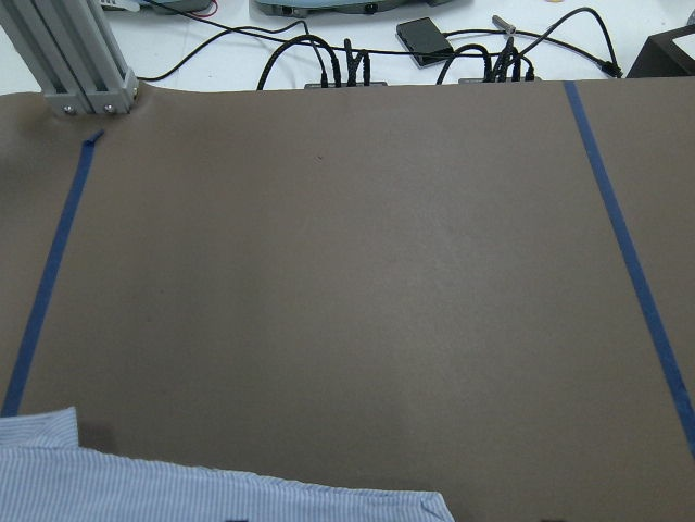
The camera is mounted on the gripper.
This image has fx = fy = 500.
(1) Which of the surface at (655, 183) and the surface at (660, 408) is at the front, depth-wise?
A) the surface at (660, 408)
B) the surface at (655, 183)
Solution: A)
(2) Say which is nearer to the lens: the surface at (216, 45) or the surface at (297, 411).
A) the surface at (297, 411)
B) the surface at (216, 45)
Solution: A)
(3) Range to the surface at (203, 410)?
A) 47.7 inches
B) 11.7 inches
C) 23.6 inches
D) 5.8 inches
Solution: B)
(4) How far is the surface at (655, 183) away from the surface at (298, 393)?
A) 5.0 inches
B) 12.2 inches
C) 7.8 inches
Solution: B)
(5) How far is the surface at (333, 377) from where the picture was taken?
A) 1.3 inches
B) 5.7 inches
C) 2.7 inches
D) 12.0 inches
Solution: D)
(6) distance from the surface at (203, 410) to the surface at (660, 408)?
A) 10.6 inches
B) 19.1 inches
Solution: A)
(7) What's the camera's distance to the surface at (298, 393)?
A) 1.7 inches
B) 11.8 inches
C) 6.3 inches
D) 3.3 inches
Solution: B)
